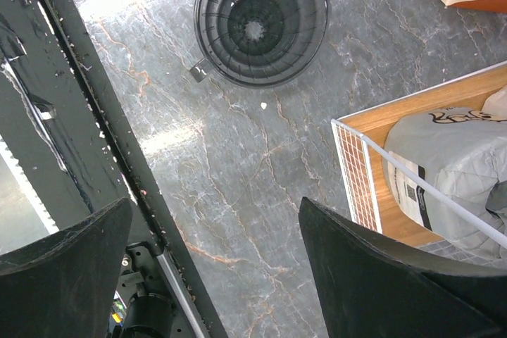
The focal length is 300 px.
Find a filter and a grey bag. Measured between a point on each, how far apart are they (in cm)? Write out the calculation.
Filter: pixel (260, 35), depth ≈ 30.0 cm
Grey bag: pixel (455, 144), depth ≈ 24.2 cm
Gap across the image ≈ 18.7 cm
Depth gap = 30.0 - 24.2 = 5.8 cm
Total distance = √(gap across the image² + depth gap²) = √(18.7² + 5.8²) = 19.6 cm
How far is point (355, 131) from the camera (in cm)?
28.1
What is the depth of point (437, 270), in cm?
6.2
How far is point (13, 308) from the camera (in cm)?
6.4
